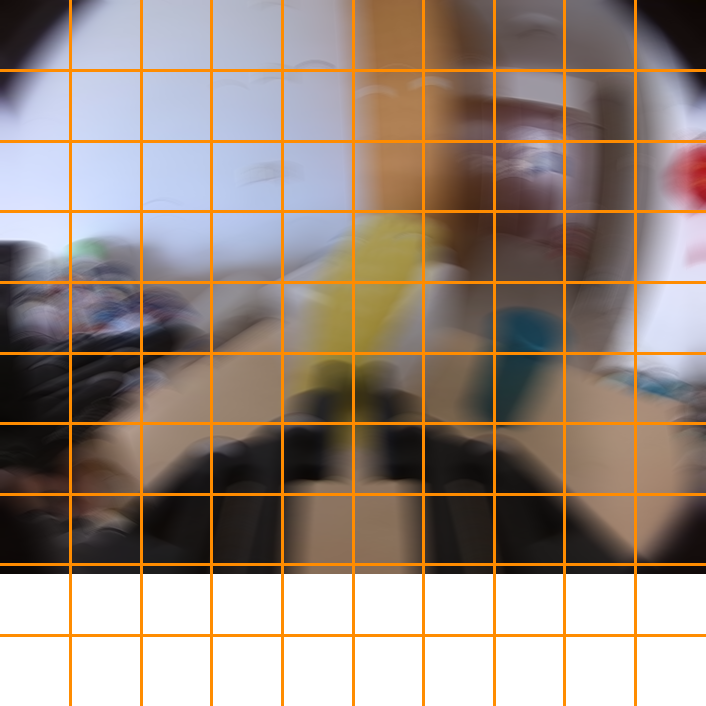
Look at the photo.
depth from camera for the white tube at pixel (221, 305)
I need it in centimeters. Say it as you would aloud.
Seventeen centimetres.
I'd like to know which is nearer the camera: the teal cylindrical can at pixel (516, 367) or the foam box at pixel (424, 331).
The teal cylindrical can.
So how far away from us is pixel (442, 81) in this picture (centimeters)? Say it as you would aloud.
One hundred five centimetres.
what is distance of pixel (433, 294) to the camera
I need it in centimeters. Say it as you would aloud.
Thirty-one centimetres.
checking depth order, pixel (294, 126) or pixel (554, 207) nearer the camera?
Pixel (294, 126).
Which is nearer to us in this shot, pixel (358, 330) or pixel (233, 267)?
Pixel (358, 330).
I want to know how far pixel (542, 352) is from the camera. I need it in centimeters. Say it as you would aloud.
Twenty-three centimetres.
